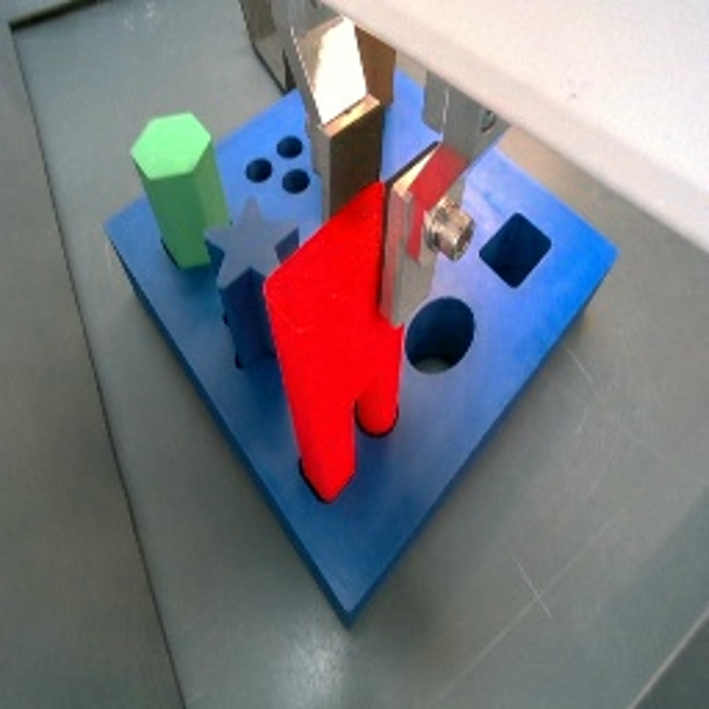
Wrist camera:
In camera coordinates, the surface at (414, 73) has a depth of 42.2 centimetres.
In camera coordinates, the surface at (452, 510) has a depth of 25.0 centimetres.
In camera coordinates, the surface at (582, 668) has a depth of 21.9 centimetres.
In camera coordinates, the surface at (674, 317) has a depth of 30.7 centimetres.
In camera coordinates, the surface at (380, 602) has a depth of 23.0 centimetres.
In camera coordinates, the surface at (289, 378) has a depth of 15.4 centimetres.
